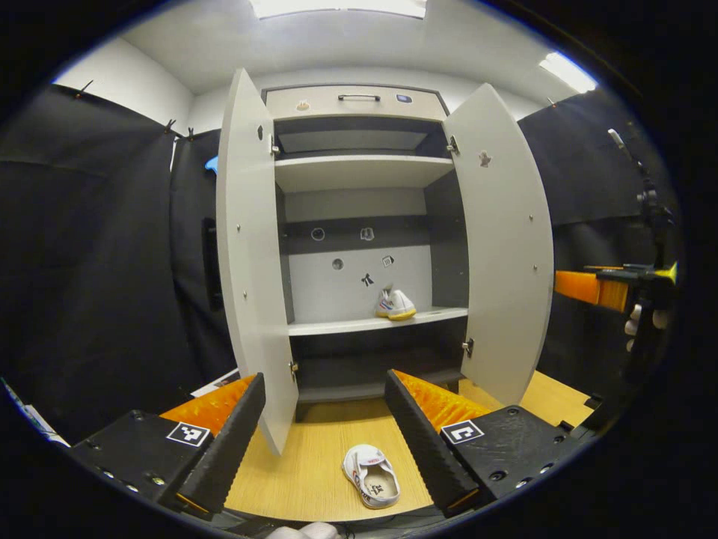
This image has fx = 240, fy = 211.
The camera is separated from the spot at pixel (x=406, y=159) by 526mm.
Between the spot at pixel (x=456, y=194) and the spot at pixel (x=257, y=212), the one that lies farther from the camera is the spot at pixel (x=456, y=194).
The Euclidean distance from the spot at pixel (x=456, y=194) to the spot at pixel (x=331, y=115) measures 395mm.
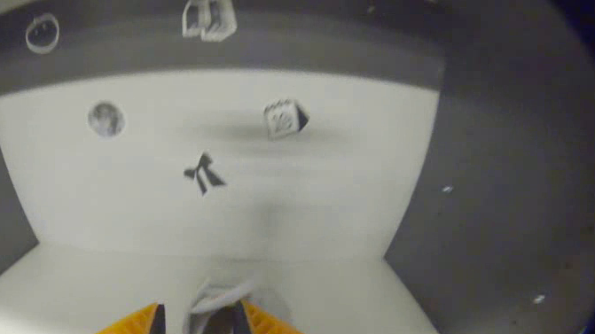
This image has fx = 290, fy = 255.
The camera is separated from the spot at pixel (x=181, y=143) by 243mm.
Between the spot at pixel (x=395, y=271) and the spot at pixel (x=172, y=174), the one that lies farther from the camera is the spot at pixel (x=395, y=271).
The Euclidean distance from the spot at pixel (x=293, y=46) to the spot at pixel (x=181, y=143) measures 141mm.
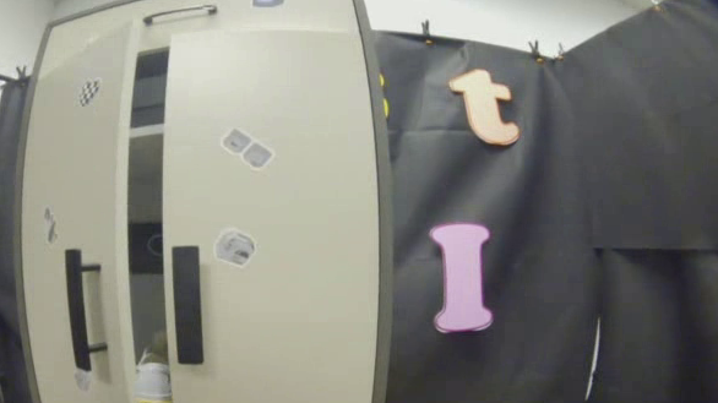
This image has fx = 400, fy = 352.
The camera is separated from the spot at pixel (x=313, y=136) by 448mm.
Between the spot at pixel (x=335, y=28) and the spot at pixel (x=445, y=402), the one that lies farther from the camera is the spot at pixel (x=445, y=402).
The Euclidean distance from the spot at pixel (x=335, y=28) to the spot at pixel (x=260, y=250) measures 383mm.
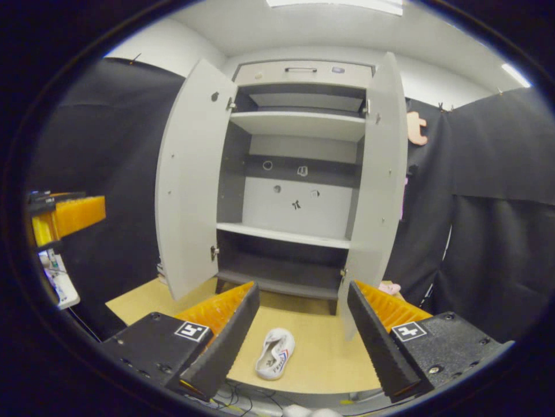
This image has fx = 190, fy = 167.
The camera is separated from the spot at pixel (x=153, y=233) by 961mm.
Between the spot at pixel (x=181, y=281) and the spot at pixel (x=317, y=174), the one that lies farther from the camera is the spot at pixel (x=317, y=174).
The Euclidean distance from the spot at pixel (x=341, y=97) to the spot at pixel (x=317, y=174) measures 399mm.
